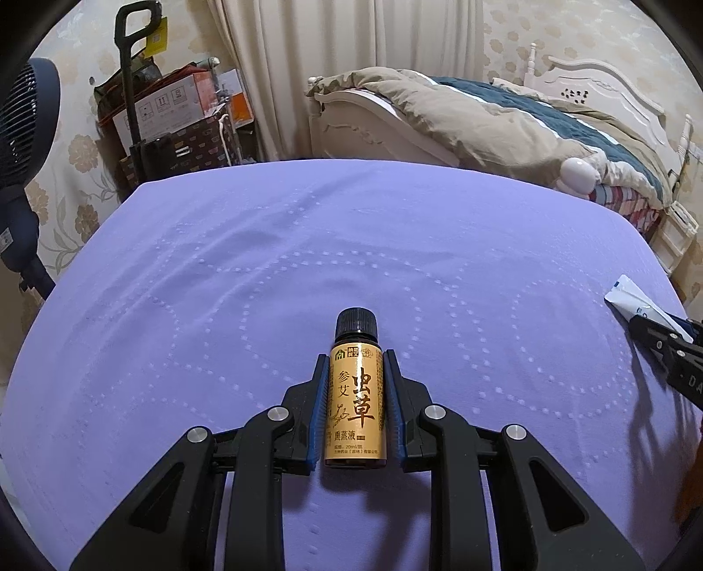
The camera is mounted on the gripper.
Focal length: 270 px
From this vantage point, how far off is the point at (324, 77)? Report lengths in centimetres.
133.7 centimetres
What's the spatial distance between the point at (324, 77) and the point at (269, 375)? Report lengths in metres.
1.910 metres
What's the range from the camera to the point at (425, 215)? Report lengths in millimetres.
215 millimetres
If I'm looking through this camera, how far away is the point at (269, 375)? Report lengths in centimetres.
12.9 centimetres
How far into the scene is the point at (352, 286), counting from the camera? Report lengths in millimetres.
166 millimetres
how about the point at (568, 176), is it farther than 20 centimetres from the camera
yep
